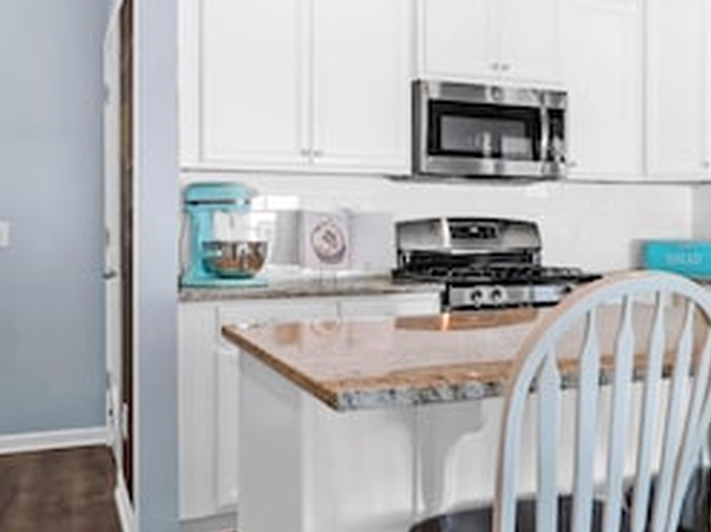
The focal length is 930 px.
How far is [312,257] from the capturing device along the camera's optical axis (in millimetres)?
4120

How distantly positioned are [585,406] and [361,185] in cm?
299

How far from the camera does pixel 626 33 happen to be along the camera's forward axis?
431cm

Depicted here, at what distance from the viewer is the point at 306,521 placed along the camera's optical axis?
5.52 ft

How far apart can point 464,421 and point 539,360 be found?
1.66ft

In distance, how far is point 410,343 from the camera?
1862mm

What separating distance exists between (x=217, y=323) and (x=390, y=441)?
5.73 feet

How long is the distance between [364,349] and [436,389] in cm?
37

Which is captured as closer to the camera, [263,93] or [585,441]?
[585,441]

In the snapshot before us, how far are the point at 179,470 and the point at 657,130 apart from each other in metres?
2.65

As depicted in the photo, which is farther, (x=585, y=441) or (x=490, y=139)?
(x=490, y=139)

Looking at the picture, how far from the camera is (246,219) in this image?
3677mm

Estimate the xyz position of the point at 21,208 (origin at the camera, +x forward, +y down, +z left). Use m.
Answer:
(4.90, -0.29, 1.61)

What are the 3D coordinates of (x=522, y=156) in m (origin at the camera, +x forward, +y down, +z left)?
(4.04, -0.49, -0.75)

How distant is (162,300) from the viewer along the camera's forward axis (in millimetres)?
3272

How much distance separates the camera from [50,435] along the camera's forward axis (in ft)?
16.3

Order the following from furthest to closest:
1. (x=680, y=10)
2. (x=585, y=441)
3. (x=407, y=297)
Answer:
(x=680, y=10) → (x=407, y=297) → (x=585, y=441)

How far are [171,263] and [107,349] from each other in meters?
1.68

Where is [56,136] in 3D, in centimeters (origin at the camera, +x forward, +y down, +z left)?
(493, -66, 146)

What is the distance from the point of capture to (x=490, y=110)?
3999mm

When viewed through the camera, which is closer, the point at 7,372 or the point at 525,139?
the point at 525,139

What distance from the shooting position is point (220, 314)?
134 inches

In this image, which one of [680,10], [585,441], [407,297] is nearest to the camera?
[585,441]
